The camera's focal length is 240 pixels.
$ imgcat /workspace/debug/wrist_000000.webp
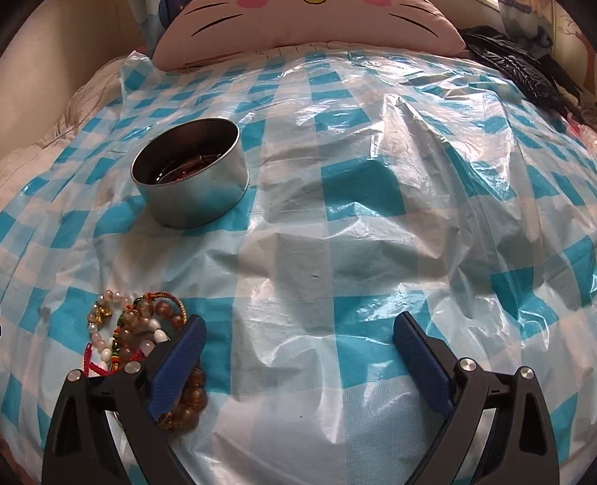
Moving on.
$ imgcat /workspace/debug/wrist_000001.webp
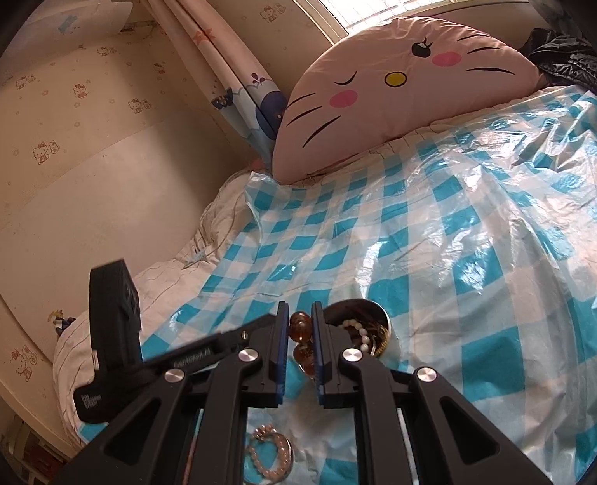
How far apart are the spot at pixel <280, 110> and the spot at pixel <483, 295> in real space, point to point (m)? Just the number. 0.982
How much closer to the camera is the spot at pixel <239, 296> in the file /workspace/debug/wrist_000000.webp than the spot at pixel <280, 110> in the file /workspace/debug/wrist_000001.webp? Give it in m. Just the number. 0.773
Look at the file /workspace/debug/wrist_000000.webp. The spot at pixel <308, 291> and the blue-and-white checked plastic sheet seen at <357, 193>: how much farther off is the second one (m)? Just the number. 0.037
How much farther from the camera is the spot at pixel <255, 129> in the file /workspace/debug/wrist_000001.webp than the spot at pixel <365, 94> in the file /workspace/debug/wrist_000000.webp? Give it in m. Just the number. 0.615
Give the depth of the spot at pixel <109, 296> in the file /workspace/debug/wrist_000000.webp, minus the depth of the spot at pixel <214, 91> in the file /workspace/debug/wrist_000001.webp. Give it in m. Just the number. -0.697
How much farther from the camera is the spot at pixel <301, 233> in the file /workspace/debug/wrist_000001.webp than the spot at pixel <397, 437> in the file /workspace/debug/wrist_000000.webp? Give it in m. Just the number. 0.528
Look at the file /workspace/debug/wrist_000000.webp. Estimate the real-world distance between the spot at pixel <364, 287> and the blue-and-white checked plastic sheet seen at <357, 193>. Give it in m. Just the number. 0.072
